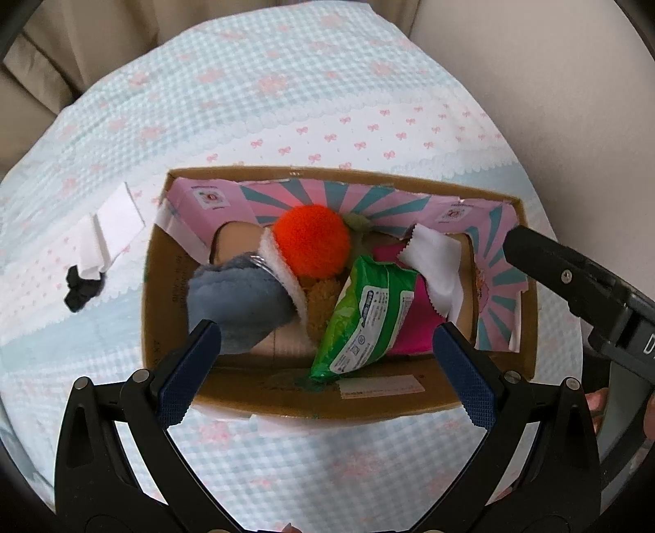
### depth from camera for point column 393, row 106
Approximately 12.9 in.

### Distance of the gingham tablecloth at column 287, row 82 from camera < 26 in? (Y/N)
Y.

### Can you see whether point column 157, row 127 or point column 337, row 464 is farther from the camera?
Point column 157, row 127.

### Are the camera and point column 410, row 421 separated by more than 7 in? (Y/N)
Y.

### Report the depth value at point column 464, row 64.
Approximately 17.5 in.

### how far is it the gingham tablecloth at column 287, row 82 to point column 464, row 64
Approximately 19.1 in.

